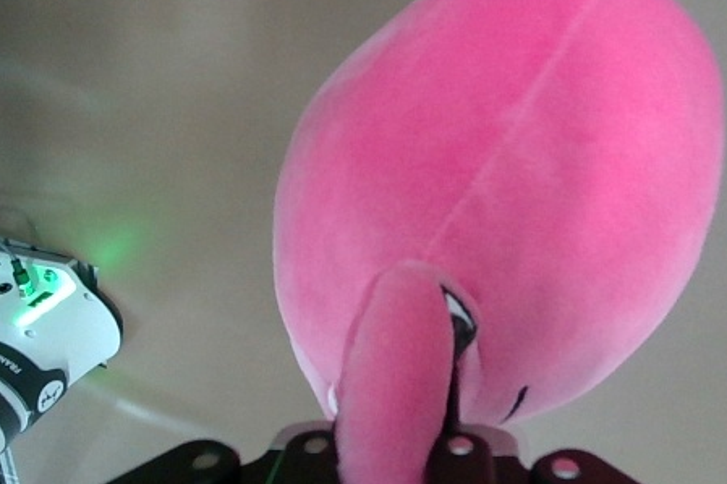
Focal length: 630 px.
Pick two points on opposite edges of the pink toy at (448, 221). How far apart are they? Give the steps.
Physical span ≈ 12.2 cm
Opposite edges: (319, 92), (603, 376)
Span in the image = √((603 − 319)² + (376 − 92)²) = 402 px
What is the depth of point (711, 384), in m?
0.637
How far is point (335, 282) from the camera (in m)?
0.167
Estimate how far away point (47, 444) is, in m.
1.057
